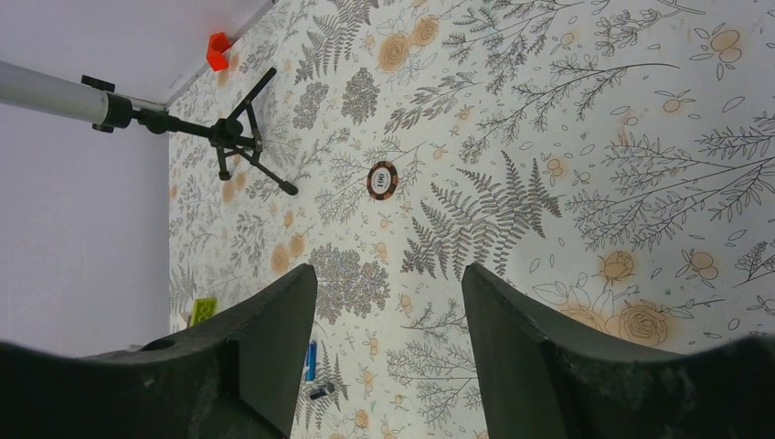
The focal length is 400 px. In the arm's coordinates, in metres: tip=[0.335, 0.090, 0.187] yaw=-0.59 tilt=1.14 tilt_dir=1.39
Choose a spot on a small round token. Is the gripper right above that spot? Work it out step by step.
Small round token: at (383, 174)
Where the gripper would land: (558, 269)
Error right in the image ≈ -0.165 m
Error up in the image ≈ 0.096 m
Image right, in the arm's axes = (cos(yaw), sin(yaw)) = (cos(-0.59), sin(-0.59)) = (0.831, -0.556)
Image up, in the arm's axes = (-sin(yaw), cos(yaw)) = (0.556, 0.831)
Move = error right × image right + error up × image up = -0.165 × (0.831, -0.556) + 0.096 × (0.556, 0.831) = (-0.084, 0.172) m
Target = tip + move = (0.335, 0.090) + (-0.084, 0.172) = (0.251, 0.262) m
Length of the move = √((-0.084)² + 0.172²) = 0.191 m
Lined up (within 0.02 m)? 0.191 ≥ 0.02, so no
